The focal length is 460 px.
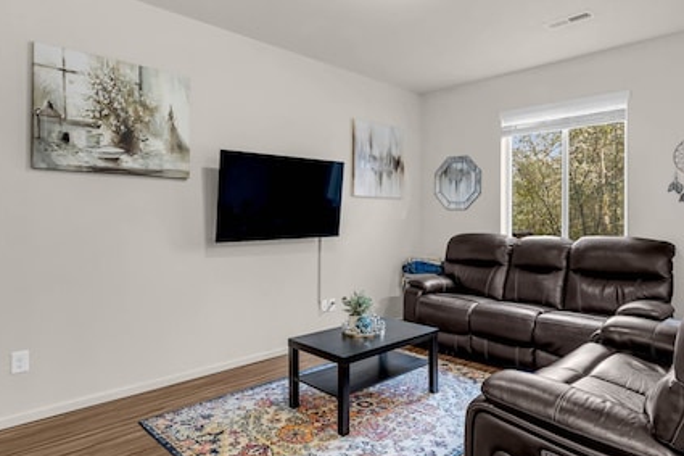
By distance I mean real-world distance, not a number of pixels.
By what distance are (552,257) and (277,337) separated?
8.14 feet

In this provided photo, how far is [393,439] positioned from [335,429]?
0.33 meters

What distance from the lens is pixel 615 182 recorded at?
3.96 m

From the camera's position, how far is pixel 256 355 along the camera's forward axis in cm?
389

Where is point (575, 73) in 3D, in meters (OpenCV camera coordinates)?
(2.14, -1.41, 4.06)

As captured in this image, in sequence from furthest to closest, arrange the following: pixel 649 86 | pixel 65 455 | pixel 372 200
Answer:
pixel 372 200 → pixel 649 86 → pixel 65 455

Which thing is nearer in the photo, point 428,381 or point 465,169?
point 428,381

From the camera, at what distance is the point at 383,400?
2995 mm

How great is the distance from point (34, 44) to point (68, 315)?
63.4 inches

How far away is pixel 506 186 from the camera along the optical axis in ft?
15.4

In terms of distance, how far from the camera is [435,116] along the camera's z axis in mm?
5253

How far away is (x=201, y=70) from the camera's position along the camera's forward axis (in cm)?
354

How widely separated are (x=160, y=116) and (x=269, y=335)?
193 centimetres

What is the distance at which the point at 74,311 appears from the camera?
300 centimetres

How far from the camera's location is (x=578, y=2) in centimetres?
299

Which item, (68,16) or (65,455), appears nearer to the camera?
(65,455)

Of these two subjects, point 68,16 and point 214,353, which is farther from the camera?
point 214,353

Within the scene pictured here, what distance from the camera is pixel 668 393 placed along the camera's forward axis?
4.10 feet

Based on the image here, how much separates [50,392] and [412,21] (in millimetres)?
3421

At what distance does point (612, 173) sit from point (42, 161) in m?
4.34

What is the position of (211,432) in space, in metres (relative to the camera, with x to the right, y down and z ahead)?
(-0.71, 1.13, 2.62)

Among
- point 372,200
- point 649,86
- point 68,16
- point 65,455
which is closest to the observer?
point 65,455

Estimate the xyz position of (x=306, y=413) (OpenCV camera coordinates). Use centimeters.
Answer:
(-20, 112, 281)
